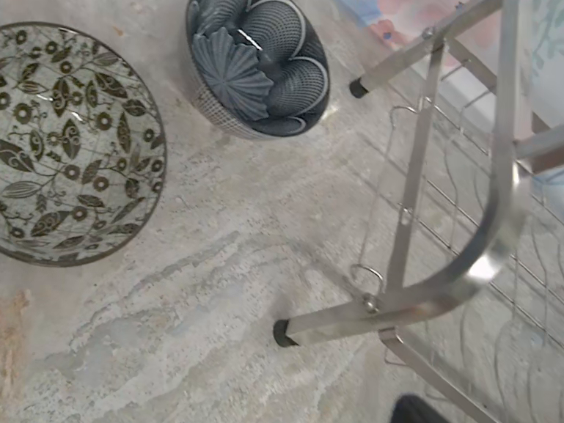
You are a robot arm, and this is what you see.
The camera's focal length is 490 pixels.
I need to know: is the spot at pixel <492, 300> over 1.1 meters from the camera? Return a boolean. False
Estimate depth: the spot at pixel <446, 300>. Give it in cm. Approximately 26.0 centimeters.
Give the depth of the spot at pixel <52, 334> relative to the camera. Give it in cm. Approximately 24.9 centimeters.
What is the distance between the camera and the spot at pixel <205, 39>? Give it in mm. Approximately 346 millimeters.
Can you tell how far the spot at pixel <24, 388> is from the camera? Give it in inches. Approximately 9.2 inches.
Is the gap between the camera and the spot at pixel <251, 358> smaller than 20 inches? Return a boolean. True
